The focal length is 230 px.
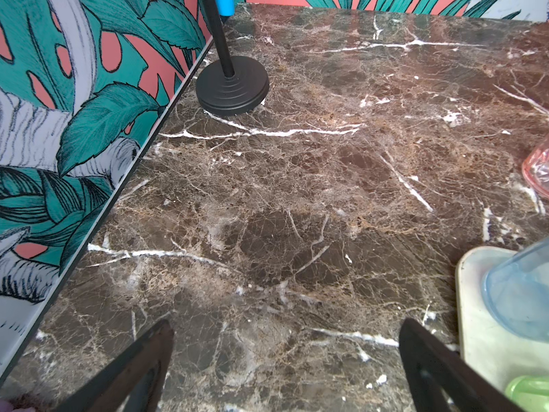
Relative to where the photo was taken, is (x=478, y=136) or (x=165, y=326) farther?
(x=478, y=136)

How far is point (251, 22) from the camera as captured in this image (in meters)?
0.443

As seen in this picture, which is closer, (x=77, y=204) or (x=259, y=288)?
(x=259, y=288)

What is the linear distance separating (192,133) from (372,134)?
0.824 ft

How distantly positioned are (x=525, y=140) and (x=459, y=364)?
1.162 feet

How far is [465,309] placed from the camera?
204 millimetres

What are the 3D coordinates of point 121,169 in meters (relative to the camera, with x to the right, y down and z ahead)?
(-0.237, -0.054, 0.370)

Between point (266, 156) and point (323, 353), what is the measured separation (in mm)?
215

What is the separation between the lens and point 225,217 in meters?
0.274

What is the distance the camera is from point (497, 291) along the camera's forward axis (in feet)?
0.627

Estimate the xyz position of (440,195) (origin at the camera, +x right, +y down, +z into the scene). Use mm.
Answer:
(190, -12, 257)

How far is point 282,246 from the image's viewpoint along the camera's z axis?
25.2cm

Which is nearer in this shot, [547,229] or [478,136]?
[547,229]

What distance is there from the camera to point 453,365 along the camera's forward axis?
0.067 meters

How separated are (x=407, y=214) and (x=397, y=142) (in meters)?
0.096

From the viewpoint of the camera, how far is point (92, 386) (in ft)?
0.217

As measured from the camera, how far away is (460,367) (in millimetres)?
66

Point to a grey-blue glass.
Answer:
(548,296)
